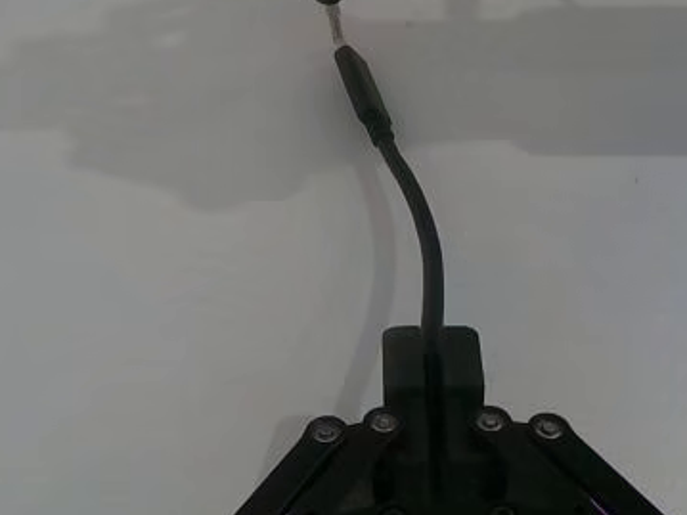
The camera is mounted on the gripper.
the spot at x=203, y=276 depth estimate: 238 millimetres.
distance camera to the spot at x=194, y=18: 289 millimetres.
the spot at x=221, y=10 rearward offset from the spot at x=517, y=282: 72 millimetres.
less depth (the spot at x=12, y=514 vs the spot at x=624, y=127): The spot at x=12, y=514.
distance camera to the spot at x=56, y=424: 221 millimetres.
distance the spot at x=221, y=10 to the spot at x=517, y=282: 156 millimetres.
